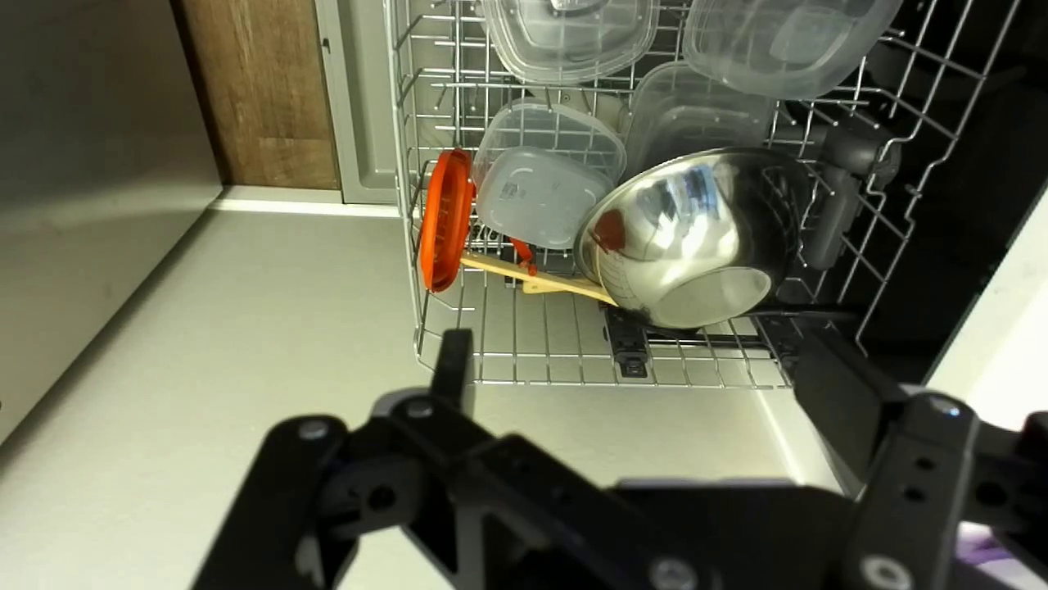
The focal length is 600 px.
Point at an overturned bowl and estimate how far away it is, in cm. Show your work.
Location: (692, 233)
Edge pixels: (588, 276), (806, 204)
Span in the image = sqrt((806 - 588)**2 + (276 - 204)**2) = 230 px
Actual span ~ 25.8 cm
Distance from the camera = focal length * actual span / span in the image = 600 * 25.8 / 230 = 67.3 cm
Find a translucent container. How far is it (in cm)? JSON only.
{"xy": [544, 208], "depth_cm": 67.5}
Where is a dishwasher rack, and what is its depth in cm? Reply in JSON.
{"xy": [399, 132], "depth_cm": 55.6}
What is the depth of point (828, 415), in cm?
14.5
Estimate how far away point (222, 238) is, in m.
1.150
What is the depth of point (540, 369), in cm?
83.7
